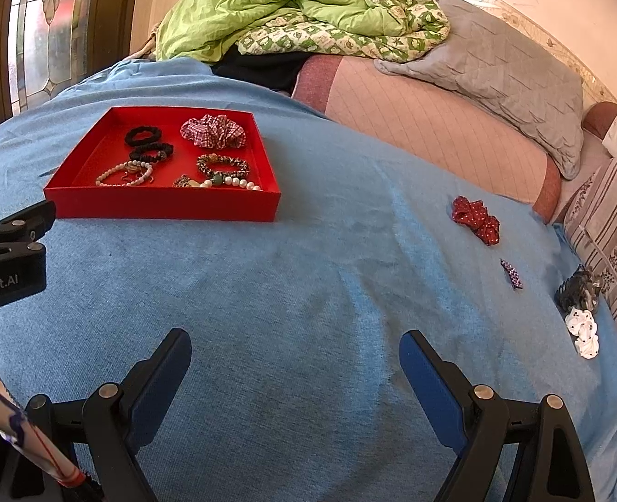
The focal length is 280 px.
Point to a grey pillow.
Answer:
[507, 69]

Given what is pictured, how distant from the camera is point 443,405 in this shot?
70mm

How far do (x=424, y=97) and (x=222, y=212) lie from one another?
1.937ft

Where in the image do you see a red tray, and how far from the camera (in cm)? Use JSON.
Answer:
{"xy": [162, 207], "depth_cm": 22.9}

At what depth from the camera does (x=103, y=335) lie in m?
0.14

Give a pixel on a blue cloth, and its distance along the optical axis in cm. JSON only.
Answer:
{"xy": [324, 304], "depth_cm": 21.8}

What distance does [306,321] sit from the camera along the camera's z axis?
0.20 m

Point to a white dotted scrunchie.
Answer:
(583, 331)

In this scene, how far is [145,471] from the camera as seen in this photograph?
0.10 meters

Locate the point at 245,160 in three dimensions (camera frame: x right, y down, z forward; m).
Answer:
(-0.083, -0.121, 0.355)

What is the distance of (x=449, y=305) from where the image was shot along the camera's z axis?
256mm

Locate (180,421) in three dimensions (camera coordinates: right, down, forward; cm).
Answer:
(-7.1, 9.6, 12.6)

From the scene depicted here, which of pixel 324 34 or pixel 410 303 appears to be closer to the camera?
pixel 410 303

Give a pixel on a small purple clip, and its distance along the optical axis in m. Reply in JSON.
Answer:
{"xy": [510, 274], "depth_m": 0.331}

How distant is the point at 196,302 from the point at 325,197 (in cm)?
21.0

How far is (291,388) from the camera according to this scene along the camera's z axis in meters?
0.16

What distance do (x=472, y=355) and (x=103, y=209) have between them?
0.36 m

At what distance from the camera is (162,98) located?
0.43 metres

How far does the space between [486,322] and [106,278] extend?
0.35 metres

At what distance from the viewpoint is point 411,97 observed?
0.58 metres

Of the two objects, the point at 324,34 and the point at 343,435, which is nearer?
the point at 343,435

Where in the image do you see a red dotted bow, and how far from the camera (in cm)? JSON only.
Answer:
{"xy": [475, 219], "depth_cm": 37.0}

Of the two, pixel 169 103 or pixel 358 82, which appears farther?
pixel 358 82
